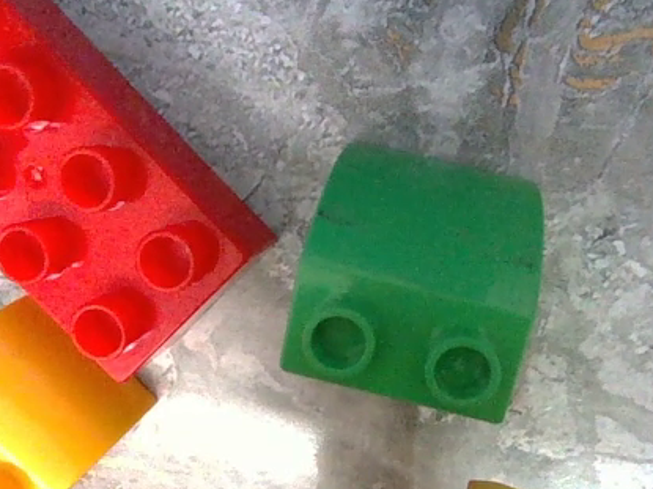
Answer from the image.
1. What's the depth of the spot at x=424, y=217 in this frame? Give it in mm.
86 mm
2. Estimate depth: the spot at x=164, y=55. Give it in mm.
108 mm
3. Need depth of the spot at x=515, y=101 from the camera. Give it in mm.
100 mm
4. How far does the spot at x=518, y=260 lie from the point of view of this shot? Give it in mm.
81 mm
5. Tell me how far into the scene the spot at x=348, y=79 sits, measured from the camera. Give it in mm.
104 mm
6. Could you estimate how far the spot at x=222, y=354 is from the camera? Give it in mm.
116 mm
